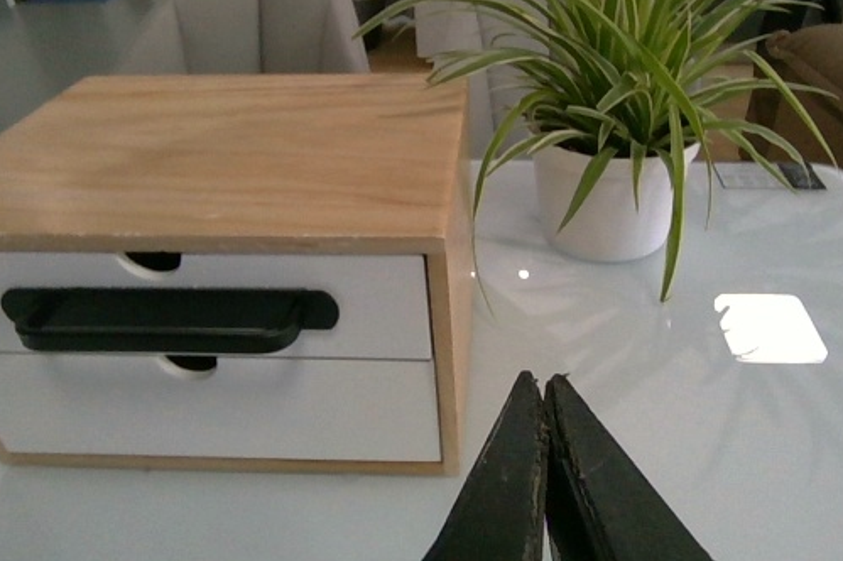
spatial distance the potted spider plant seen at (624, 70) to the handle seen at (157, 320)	0.439 m
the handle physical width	0.037 m
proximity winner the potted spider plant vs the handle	the handle
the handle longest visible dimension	0.186 m
